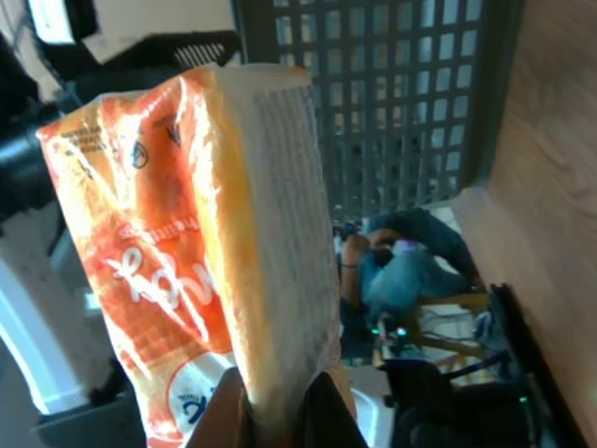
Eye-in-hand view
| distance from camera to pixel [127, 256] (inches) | 4.1 |
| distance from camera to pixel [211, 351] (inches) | 4.0 |
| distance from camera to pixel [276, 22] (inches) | 18.0 |
